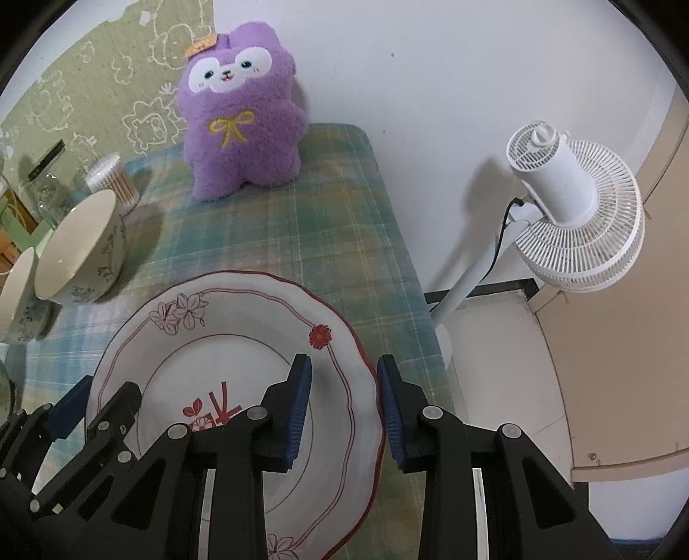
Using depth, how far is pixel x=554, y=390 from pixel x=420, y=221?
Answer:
~97.2cm.
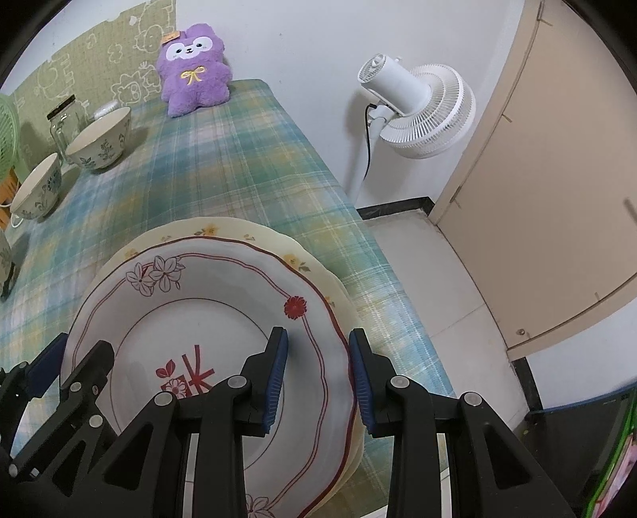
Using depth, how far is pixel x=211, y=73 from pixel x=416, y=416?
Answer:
~51.2cm.
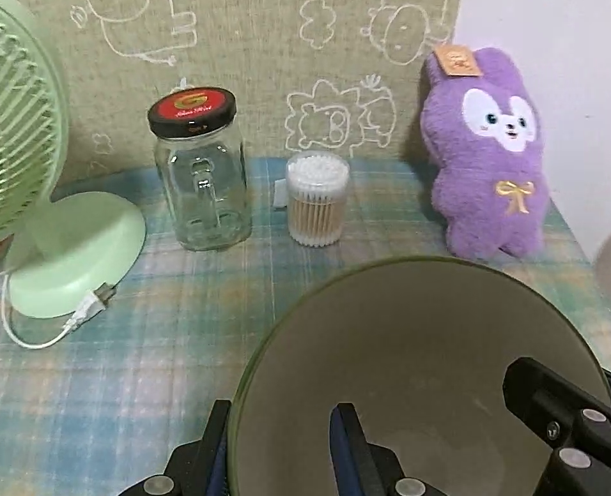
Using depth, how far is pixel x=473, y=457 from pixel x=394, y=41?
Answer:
~38.5cm.
